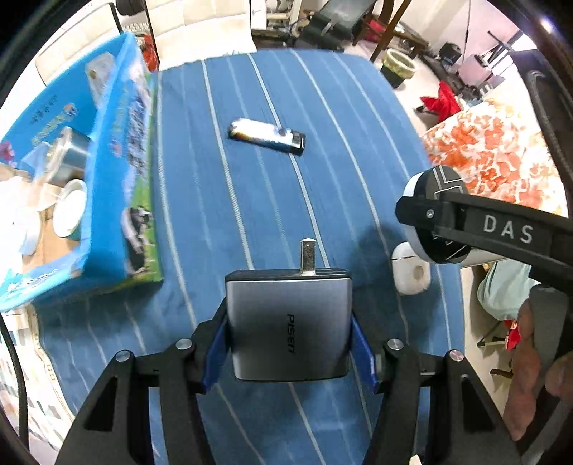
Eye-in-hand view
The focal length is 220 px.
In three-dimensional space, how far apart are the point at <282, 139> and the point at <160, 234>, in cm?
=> 16.1 cm.
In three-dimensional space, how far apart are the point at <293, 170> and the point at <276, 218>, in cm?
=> 5.6 cm.
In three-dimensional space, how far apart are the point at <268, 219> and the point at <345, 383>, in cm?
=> 18.9 cm.
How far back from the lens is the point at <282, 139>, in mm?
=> 221 mm.
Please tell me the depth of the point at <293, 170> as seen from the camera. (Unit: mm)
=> 220 mm.
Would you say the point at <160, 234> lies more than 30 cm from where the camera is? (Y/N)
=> N.
